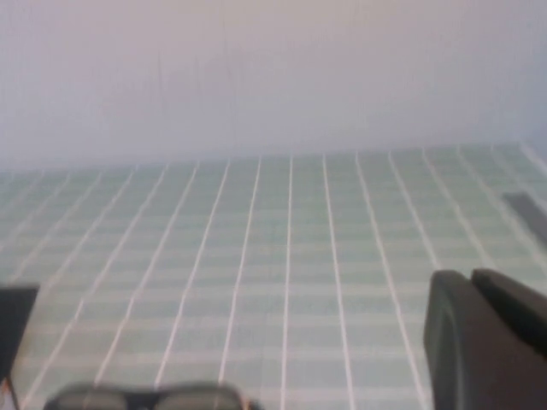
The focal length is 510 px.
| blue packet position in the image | Can't see any blue packet |
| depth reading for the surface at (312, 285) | 49.0 cm |
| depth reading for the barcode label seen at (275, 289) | Not in view |
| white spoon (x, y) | Not in the image |
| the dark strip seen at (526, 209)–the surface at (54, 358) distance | 51.8 cm |
